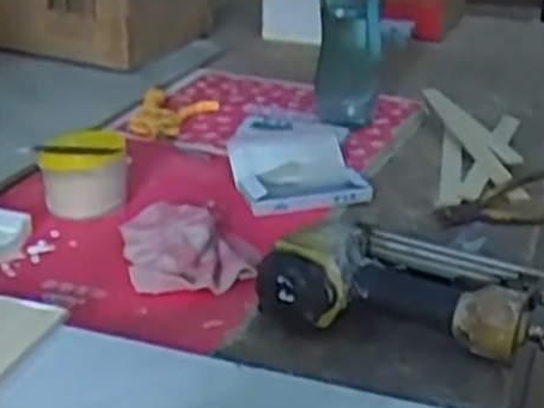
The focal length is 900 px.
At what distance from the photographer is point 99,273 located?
777 mm

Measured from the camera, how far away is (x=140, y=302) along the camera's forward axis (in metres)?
0.742

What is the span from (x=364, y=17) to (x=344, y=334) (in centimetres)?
50.2

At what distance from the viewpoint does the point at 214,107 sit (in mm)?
1167

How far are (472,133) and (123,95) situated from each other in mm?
458

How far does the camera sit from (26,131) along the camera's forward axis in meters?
1.065

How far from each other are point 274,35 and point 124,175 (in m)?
0.632

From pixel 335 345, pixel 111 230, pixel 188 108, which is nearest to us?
pixel 335 345

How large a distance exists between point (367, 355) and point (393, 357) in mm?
19

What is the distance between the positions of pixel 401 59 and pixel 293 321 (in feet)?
3.091

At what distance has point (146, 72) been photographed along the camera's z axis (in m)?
1.223

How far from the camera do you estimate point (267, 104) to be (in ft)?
3.897

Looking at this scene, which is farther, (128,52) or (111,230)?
(128,52)

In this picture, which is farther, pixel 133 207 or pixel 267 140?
pixel 267 140

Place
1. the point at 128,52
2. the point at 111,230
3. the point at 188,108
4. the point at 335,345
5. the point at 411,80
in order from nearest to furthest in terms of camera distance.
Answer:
the point at 335,345, the point at 111,230, the point at 188,108, the point at 128,52, the point at 411,80

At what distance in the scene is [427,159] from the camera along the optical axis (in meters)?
1.035

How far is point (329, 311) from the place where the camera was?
67.3 centimetres

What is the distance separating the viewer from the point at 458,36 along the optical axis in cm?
161.9

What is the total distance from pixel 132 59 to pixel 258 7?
269 mm

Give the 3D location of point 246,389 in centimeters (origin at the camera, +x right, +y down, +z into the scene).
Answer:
(-1.6, 12.3, 60.6)

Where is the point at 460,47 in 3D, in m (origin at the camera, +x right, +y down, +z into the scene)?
(0.346, -0.287, 1.616)

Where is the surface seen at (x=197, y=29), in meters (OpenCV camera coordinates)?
(-0.132, -0.313, 1.616)

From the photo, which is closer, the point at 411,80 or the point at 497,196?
the point at 497,196
